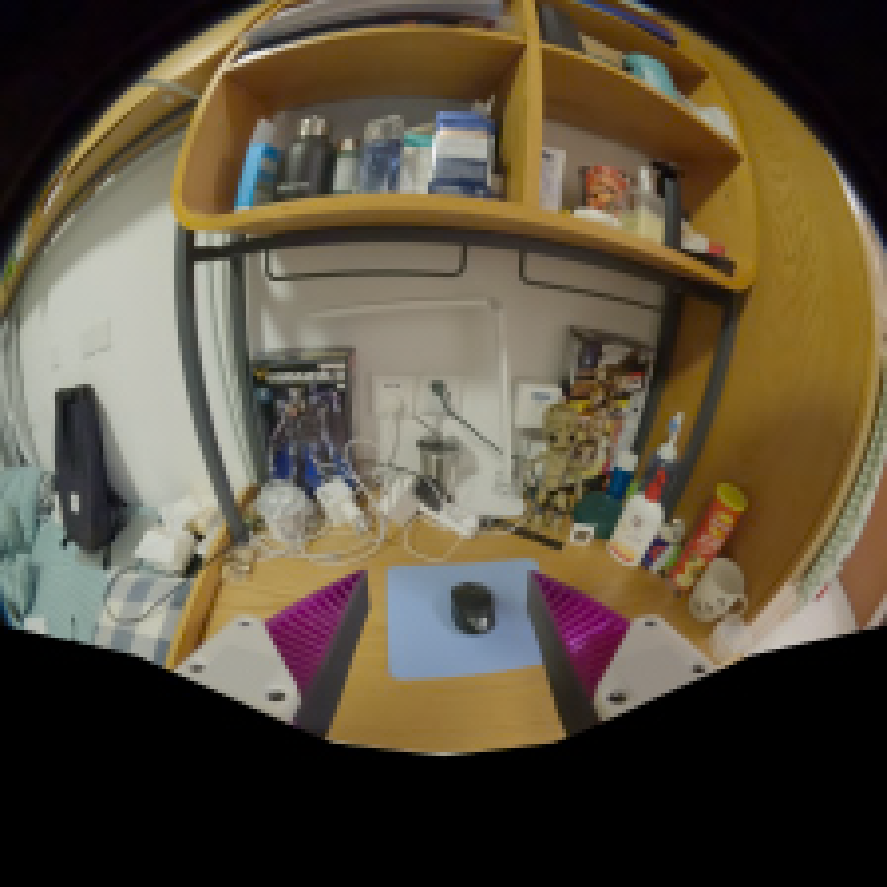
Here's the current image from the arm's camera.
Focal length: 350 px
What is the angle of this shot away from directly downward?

60 deg.

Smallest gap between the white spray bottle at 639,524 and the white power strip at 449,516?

25.1 cm.

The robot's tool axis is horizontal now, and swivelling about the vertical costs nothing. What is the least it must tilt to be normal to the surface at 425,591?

90 deg.

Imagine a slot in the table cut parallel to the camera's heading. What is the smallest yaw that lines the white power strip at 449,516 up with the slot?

56 deg.

